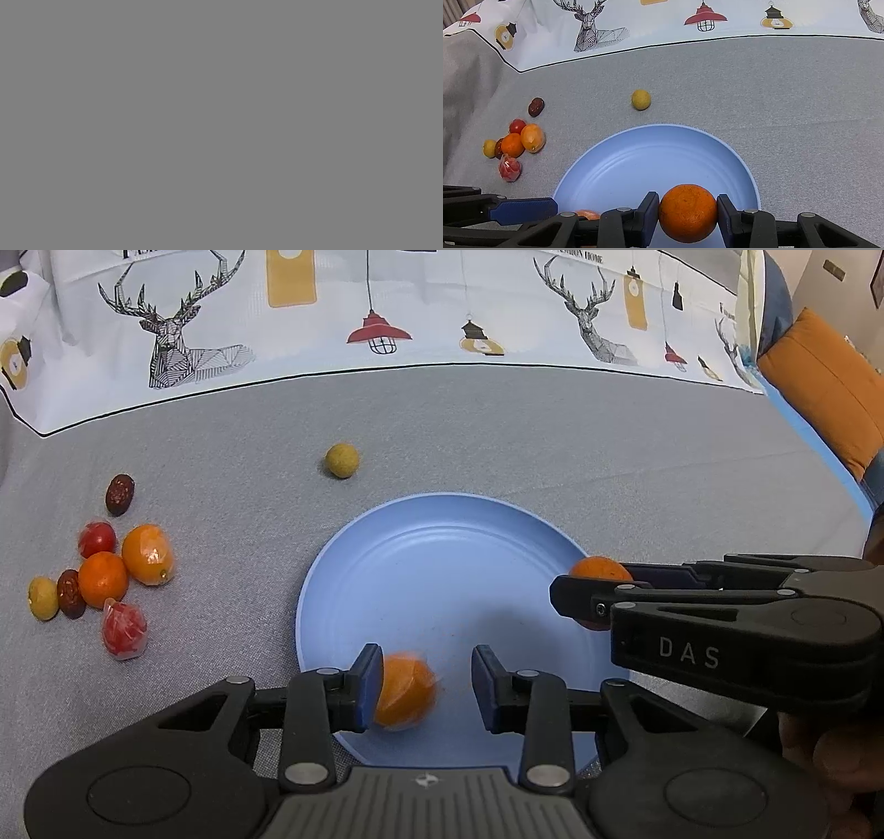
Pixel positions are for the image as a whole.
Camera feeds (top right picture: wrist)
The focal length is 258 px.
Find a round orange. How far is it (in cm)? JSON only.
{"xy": [688, 213], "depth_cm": 12.8}
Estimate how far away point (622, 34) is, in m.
0.48
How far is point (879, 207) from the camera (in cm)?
20.2
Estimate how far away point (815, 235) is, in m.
0.07
